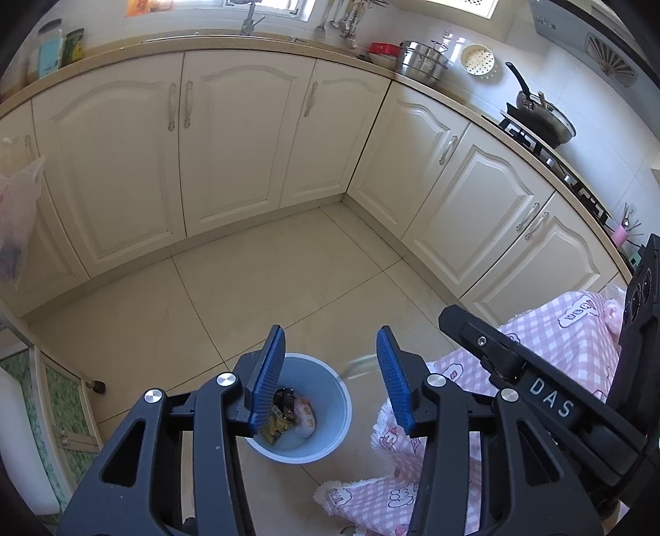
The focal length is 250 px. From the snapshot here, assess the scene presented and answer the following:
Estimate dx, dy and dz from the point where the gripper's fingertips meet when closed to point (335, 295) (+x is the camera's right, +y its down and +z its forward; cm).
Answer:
(2.5, 6.9, 87.2)

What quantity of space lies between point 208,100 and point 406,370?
764mm

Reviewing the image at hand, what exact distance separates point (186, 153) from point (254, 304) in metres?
0.557

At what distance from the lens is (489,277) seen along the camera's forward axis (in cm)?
92.4

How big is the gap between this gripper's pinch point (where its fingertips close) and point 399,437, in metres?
0.346

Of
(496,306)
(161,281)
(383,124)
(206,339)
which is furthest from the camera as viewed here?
(383,124)

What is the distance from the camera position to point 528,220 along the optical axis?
716mm

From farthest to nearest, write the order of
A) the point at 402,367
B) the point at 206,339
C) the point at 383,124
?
the point at 383,124 > the point at 206,339 > the point at 402,367

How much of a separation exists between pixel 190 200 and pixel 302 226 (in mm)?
563

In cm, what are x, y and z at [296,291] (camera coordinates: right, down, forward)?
(-12.5, 8.4, 96.2)

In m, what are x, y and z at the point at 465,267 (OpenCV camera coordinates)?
(0.591, -0.007, 1.003)

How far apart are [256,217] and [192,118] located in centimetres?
56.7

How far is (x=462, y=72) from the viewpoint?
3.337 feet

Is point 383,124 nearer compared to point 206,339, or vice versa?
point 206,339

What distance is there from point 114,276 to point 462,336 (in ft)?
3.457

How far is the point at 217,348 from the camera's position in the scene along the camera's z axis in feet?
2.392

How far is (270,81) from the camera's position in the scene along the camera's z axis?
606mm

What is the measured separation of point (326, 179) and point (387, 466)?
1214 mm

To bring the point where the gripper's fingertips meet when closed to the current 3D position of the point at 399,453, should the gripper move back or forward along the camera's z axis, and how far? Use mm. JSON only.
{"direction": "forward", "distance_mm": 203}

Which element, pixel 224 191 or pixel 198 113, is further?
pixel 224 191

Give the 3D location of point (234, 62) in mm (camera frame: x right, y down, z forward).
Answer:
(-255, -559, 484)

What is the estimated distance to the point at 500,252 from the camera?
85.2 cm

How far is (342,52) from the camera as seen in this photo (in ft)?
3.602

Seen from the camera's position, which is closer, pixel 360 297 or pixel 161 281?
pixel 161 281

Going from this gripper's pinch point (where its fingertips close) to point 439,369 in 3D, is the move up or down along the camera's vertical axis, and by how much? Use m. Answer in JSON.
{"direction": "down", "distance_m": 0.174}

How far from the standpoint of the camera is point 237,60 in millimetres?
484

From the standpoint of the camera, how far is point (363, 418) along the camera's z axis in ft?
2.320
